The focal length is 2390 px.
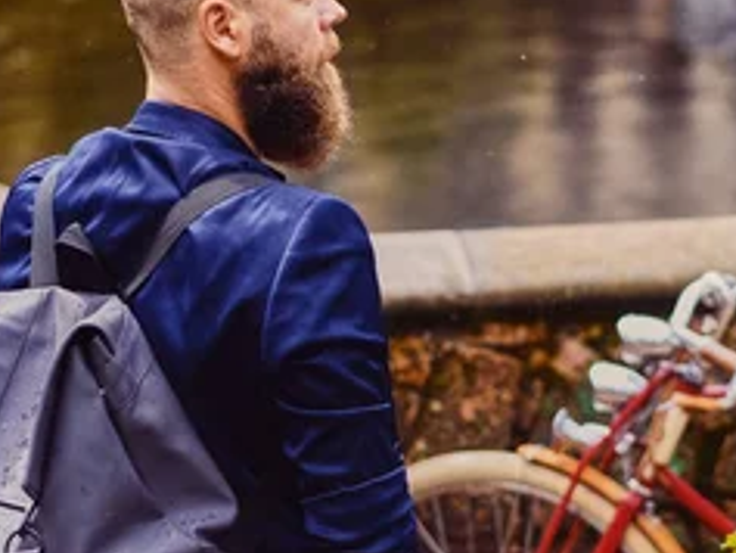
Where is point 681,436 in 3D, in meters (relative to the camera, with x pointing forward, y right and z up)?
(4.94, 0.65, -0.33)

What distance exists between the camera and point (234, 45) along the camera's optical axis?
3022 millimetres

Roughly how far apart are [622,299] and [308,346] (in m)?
2.34

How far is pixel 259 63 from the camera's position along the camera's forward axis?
119 inches

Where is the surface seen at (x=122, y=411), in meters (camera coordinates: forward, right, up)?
(2.88, -0.29, -0.16)

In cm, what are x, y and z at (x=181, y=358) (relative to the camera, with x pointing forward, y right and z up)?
(291, -22, -10)

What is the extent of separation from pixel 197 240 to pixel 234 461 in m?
0.28

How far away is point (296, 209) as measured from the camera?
287 centimetres

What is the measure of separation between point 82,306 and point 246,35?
1.30ft

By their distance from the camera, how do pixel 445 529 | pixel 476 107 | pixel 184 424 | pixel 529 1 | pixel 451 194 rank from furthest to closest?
pixel 529 1 → pixel 476 107 → pixel 451 194 → pixel 445 529 → pixel 184 424

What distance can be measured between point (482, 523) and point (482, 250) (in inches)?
23.6

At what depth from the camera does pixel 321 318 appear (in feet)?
9.25

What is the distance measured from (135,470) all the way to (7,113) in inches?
519

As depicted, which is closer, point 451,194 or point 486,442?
point 486,442

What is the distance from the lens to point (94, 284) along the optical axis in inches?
119

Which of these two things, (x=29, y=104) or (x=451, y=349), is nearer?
(x=451, y=349)

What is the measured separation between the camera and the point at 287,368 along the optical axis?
2829 millimetres

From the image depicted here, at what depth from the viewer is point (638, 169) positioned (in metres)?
14.1

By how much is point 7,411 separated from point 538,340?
2340mm

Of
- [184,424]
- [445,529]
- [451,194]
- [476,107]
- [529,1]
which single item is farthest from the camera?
[529,1]

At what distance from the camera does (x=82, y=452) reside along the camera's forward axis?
9.41ft

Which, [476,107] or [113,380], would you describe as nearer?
[113,380]

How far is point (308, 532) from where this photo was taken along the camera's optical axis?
9.51 feet
